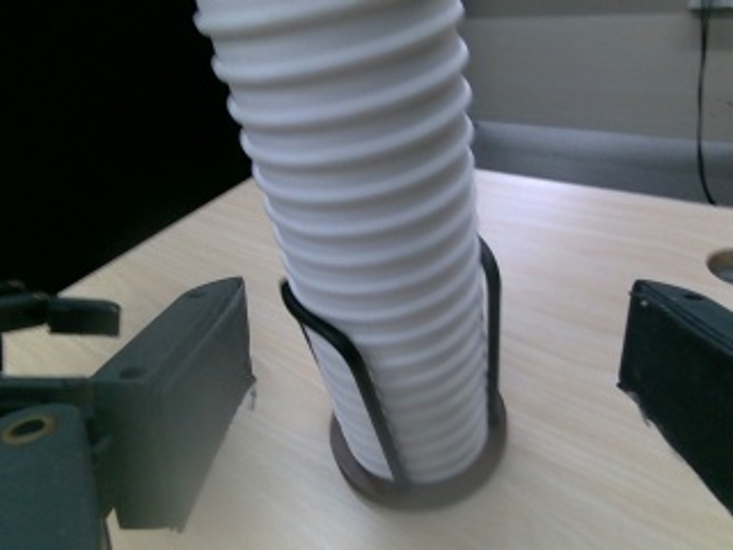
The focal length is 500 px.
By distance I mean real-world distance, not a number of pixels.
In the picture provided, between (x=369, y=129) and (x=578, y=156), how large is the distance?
63.46 inches

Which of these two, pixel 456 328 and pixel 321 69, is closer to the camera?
pixel 321 69

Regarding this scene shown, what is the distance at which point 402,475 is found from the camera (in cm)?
25.4

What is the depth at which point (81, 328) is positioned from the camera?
0.317 meters

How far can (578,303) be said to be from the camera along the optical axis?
0.362 metres

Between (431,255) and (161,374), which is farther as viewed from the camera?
(431,255)

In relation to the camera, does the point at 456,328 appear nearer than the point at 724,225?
Yes

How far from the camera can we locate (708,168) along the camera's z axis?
52.23 inches

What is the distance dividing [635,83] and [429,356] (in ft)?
4.778

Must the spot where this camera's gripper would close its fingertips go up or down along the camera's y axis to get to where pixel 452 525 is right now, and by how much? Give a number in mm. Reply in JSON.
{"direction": "down", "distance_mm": 121}

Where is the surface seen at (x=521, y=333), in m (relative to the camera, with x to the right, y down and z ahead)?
(0.111, 0.042, 0.351)

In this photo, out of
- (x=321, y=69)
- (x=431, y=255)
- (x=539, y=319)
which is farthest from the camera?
(x=539, y=319)

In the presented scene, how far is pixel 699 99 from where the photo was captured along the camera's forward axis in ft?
4.126

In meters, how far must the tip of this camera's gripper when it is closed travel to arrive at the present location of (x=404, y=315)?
0.085

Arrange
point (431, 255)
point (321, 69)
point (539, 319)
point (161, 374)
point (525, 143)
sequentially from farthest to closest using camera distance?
point (525, 143)
point (539, 319)
point (431, 255)
point (321, 69)
point (161, 374)

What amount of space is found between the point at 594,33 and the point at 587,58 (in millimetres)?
69

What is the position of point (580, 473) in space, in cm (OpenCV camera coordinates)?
(11.5, 10.7, 26.0)

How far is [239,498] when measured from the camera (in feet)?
0.963

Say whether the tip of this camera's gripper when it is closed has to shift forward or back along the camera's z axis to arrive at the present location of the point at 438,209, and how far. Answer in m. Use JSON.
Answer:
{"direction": "forward", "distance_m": 0.065}

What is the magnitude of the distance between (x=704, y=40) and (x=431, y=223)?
55.26 inches

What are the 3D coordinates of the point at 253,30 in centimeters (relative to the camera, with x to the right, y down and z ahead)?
(-3.2, -6.9, 14.1)

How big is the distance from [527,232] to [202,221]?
37.5cm

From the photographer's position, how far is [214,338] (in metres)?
0.083

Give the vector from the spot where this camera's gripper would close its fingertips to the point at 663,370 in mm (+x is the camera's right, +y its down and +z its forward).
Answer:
(37, 8, -29)

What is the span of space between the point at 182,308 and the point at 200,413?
19 millimetres

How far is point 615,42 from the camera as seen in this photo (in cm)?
132.4

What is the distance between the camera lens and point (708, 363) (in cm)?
7.3
